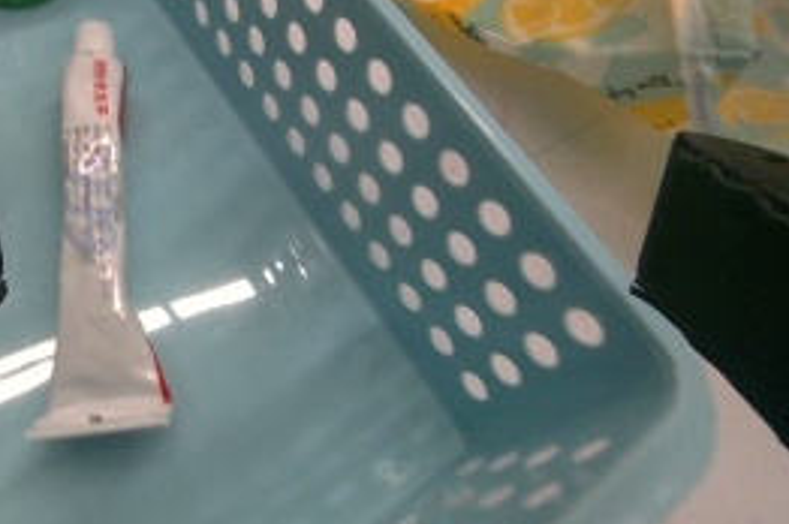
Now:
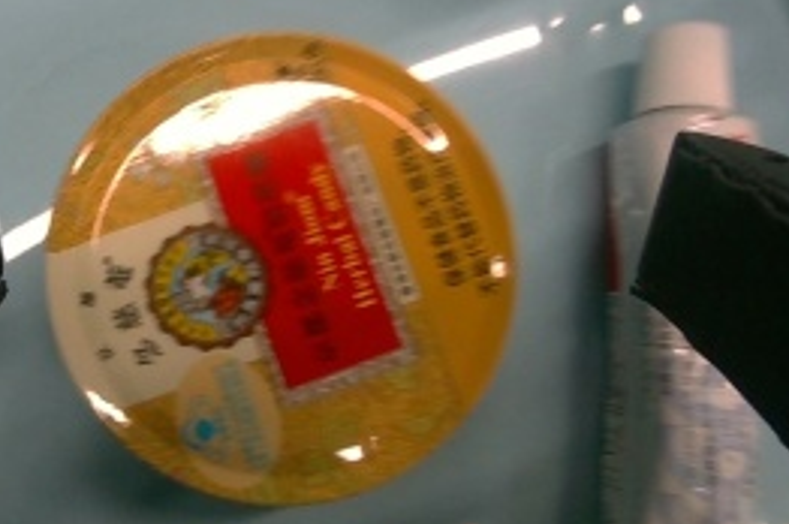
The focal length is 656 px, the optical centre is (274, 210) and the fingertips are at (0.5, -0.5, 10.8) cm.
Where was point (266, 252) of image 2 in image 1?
out of view
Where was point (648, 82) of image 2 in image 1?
[75, 49]
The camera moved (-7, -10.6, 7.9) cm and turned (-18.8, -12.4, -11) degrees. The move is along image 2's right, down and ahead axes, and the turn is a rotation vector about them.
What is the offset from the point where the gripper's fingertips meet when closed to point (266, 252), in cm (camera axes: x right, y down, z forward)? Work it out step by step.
Match in image 1: out of view, so can't triangulate
Depth ≈ 9.7 cm
Right of the camera = (x - centre x) · depth / focal length = (266 - 274) · 9.7 / 656 = -0.1 cm
Down from the camera = (y - centre y) · depth / focal length = (252 - 210) · 9.7 / 656 = 0.6 cm
Offset = (right, down, depth) - fingertips = (-0.1, 0.6, 9.7) - (0.5, -0.5, 10.8) = (-0.6, 1.1, -1.1) cm
Between the fingers? yes
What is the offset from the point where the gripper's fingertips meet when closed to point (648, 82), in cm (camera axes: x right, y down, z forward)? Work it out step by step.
Match in image 1: (75, 49)
Lens distortion: small
Corrected for the turn = (75, 49) rotated by (18.8, 12.4, 11) degrees = (264, -224)
Shift in x = 264 - 648 = -384 px
Pixels from centre = 264 - 274 = -10 px
Depth = (focal length · move right - pixels from centre · move ahead) / shift = (656 · (-7) - (-10) · 7.9) / (-384) = (-4592 - (-79)) / (-384) = -4513 / (-384) = 11.8 cm
Right of the camera = (x - centre x) · depth / focal length = (648 - 274) · 11.8 / 656 = 6.7 cm
Down from the camera = (y - centre y) · depth / focal length = (82 - 210) · 11.8 / 656 = -2.3 cm
Offset = (right, down, depth) - fingertips = (6.7, -2.3, 11.8) - (0.5, -0.5, 10.8) = (6.2, -1.8, 1.0) cm
Between the fingers? no
